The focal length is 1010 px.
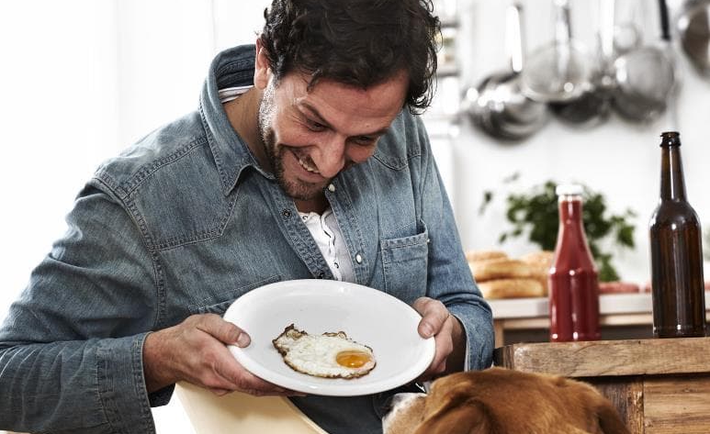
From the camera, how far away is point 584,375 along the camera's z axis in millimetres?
1547

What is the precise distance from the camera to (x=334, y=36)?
1558 mm

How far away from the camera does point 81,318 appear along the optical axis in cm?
162

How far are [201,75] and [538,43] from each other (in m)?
1.97

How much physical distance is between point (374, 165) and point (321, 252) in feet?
0.75

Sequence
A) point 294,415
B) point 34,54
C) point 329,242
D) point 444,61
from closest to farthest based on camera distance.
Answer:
point 294,415 < point 329,242 < point 34,54 < point 444,61

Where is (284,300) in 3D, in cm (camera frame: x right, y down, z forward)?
(-12, 14, 163)

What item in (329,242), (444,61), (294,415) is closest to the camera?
(294,415)

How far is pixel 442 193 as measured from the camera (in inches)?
81.1

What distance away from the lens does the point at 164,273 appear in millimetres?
1670

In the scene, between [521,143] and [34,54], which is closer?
[34,54]

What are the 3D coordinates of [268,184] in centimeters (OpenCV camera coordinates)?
(-15, -6, 176)

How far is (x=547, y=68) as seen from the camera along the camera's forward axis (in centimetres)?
472

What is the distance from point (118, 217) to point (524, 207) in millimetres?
3221

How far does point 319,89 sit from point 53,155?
8.18ft

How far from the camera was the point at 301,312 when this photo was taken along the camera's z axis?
165cm

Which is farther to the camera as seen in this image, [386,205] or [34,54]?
[34,54]

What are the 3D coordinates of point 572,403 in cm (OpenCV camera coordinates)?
(30, 26, 139)

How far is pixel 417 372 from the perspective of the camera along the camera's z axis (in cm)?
154

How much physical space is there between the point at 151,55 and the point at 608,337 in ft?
6.75

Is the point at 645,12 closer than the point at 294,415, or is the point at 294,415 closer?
the point at 294,415

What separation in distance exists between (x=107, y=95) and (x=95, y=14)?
33 centimetres

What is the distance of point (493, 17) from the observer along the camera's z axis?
16.8 feet
